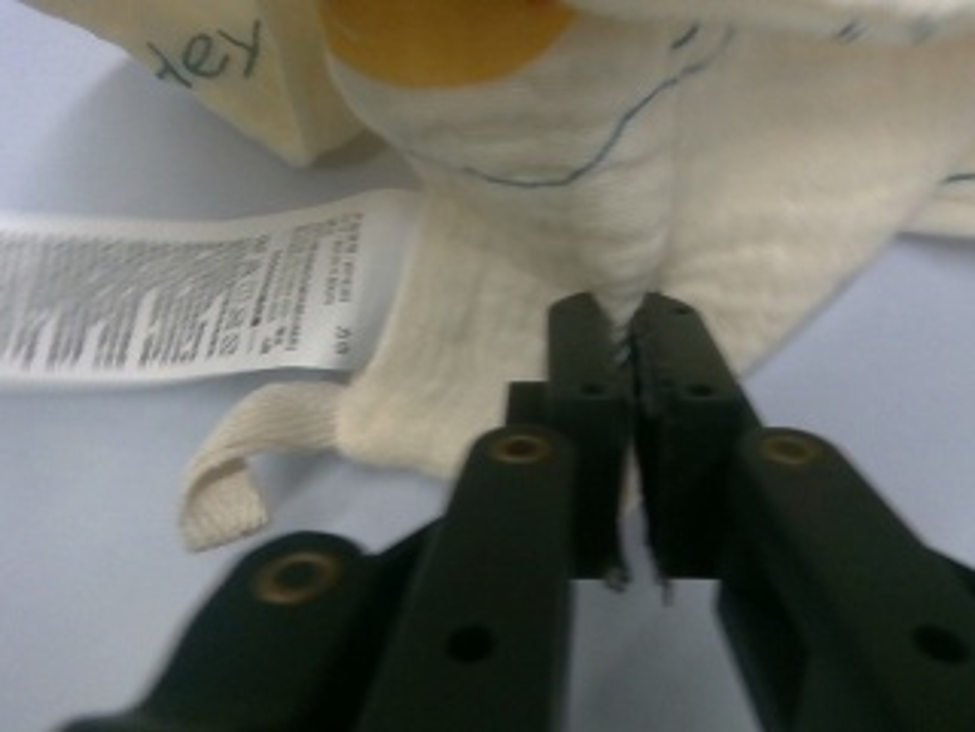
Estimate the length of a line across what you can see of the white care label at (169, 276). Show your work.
Actual span ≈ 2.8 cm
Edge pixels: (167, 219), (175, 378)
Span in the image = √((175 - 167)² + (378 - 219)²) = 159 px
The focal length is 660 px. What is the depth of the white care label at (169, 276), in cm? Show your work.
Distance from the camera = focal length × actual span / span in the image = 660 × 2.8 / 159 = 11.6 cm
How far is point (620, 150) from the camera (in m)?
0.095
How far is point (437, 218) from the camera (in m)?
0.104
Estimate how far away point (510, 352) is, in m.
0.102
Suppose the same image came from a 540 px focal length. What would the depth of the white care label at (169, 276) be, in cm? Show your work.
Distance from the camera = focal length × actual span / span in the image = 540 × 2.8 / 159 = 9.5 cm
